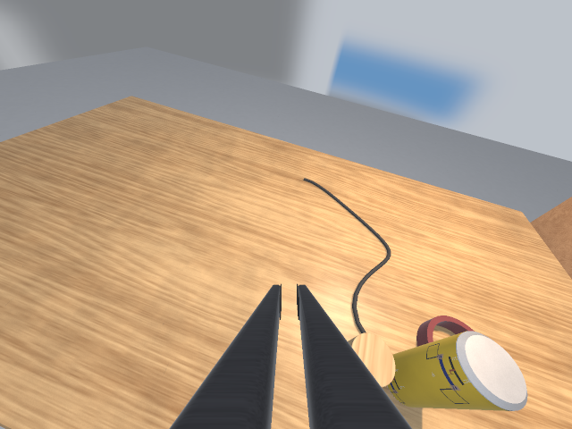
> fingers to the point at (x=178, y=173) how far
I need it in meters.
0.43
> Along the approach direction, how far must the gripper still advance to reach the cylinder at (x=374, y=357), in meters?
0.07
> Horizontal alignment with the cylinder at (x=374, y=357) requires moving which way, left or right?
right
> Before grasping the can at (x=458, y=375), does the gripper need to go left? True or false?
False.
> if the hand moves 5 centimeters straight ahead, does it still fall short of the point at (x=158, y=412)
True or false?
True.
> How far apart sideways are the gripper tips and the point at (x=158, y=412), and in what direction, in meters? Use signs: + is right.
-0.14
